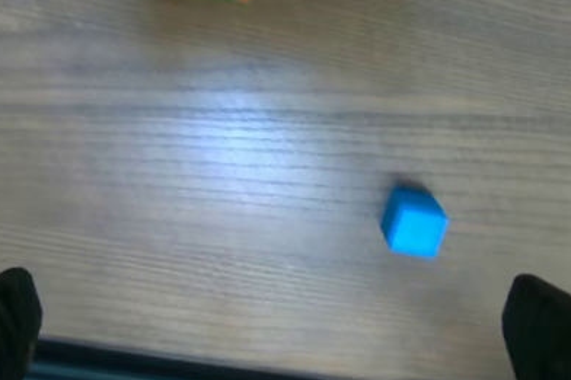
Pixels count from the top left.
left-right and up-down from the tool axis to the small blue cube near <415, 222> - right: 7 cm, then down: 8 cm
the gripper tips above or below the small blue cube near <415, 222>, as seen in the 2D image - below
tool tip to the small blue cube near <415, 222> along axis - 13 cm
